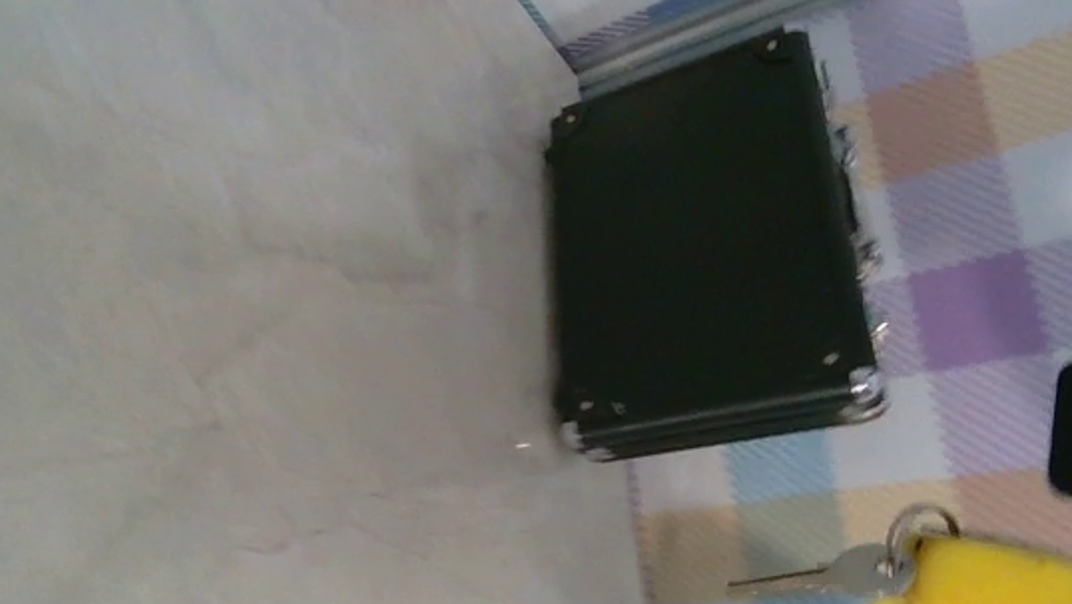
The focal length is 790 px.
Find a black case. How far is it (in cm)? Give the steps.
Pixel: (710, 250)
Opposite edges: (553, 268), (858, 221)
Span in pixels = √((858 - 553)² + (268 - 221)²) = 309 px
Physical span ≈ 21.2 cm
Depth = focal length · physical span / span in pixels = 790 · 21.2 / 309 = 54.2 cm
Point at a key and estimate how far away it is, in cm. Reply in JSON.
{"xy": [861, 573], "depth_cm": 18.3}
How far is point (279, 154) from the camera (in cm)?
34.8
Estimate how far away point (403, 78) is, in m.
0.465
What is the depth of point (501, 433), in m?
0.489
